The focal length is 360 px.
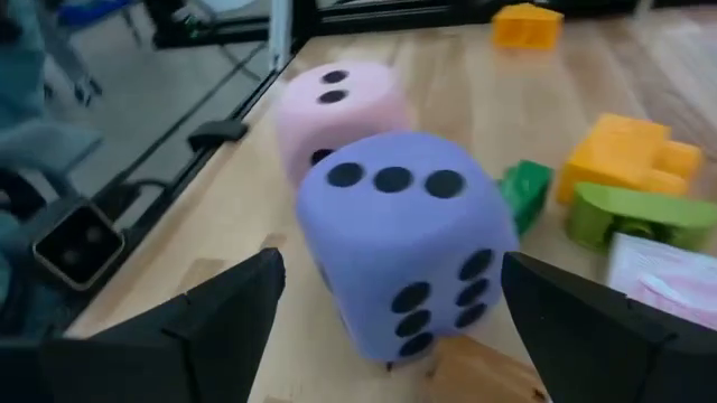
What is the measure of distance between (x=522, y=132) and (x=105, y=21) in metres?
3.89

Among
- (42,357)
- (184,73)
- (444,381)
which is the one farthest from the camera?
(184,73)

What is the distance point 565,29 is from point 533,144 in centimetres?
23.6

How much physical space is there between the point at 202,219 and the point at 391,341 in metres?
0.19

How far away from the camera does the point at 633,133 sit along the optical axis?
22.1cm

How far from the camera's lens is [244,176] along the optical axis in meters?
0.31

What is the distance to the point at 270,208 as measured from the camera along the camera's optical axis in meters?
0.28

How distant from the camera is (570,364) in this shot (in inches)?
3.03

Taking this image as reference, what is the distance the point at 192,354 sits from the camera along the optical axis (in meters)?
0.06

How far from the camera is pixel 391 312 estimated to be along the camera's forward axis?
0.14 meters

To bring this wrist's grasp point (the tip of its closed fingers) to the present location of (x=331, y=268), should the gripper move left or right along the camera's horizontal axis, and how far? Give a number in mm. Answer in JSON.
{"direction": "left", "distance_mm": 21}

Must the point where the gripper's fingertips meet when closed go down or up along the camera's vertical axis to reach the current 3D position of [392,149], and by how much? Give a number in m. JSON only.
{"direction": "up", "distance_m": 0.044}

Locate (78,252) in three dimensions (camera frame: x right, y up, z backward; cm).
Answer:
(-17.5, -3.0, -22.6)

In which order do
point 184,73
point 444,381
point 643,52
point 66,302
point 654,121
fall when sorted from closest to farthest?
point 444,381, point 66,302, point 654,121, point 643,52, point 184,73

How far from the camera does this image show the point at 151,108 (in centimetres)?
241.4

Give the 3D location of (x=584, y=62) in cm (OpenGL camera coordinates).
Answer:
(22.4, 14.1, -35.8)

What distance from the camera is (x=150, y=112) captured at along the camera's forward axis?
92.85 inches

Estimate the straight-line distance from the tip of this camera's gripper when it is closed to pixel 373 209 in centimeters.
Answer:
3.7

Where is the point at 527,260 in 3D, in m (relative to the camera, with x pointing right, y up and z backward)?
(0.045, -0.015, -0.097)

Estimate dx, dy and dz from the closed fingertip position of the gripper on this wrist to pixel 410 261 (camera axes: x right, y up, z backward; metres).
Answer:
(0.008, -0.002, -0.021)

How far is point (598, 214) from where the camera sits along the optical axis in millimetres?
189

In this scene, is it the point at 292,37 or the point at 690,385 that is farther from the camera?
the point at 292,37

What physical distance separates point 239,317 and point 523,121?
292 mm

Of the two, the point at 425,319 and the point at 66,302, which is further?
the point at 66,302

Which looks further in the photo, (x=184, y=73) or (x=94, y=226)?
(x=184, y=73)

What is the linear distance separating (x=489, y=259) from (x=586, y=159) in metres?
0.12

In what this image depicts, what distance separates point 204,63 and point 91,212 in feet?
9.98
